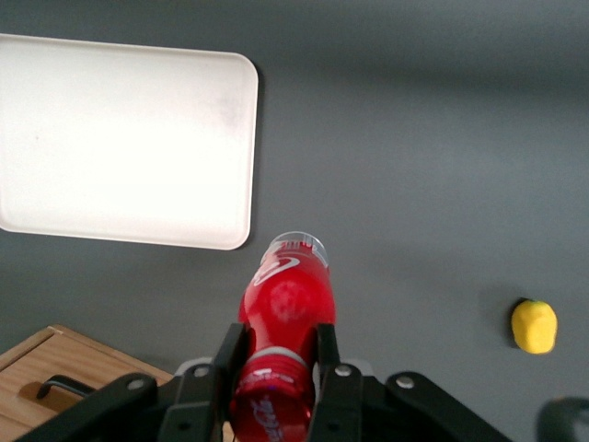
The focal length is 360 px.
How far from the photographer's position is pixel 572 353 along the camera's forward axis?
1.813ft

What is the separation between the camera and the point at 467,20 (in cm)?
46.3

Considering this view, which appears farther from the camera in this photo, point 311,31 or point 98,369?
point 98,369

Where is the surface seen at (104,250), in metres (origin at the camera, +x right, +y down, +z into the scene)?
(-0.286, 0.043, 0.519)

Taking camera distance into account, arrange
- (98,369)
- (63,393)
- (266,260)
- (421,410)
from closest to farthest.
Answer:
(421,410) → (266,260) → (63,393) → (98,369)

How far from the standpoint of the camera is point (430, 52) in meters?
0.470

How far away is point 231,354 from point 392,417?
0.057 m

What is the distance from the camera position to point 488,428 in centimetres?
8.2

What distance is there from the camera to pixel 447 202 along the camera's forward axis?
0.507 meters

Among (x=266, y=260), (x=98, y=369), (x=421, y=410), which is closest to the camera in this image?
(x=421, y=410)

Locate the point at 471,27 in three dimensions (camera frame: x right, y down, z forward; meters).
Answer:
(0.229, -0.257, 0.464)

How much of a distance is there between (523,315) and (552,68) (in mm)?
347

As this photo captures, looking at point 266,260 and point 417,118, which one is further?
point 417,118

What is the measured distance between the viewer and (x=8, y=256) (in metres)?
0.520

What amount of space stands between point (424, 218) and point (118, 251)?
450mm

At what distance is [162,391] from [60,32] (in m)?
0.541

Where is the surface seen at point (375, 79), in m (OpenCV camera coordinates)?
(0.103, -0.191, 0.476)

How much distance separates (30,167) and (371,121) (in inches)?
18.96

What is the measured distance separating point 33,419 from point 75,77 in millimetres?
426

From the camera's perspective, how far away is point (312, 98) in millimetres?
480

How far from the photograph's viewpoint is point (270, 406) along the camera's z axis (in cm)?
11.4

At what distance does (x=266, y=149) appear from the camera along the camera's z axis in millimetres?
492

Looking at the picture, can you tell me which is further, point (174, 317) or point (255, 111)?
point (174, 317)
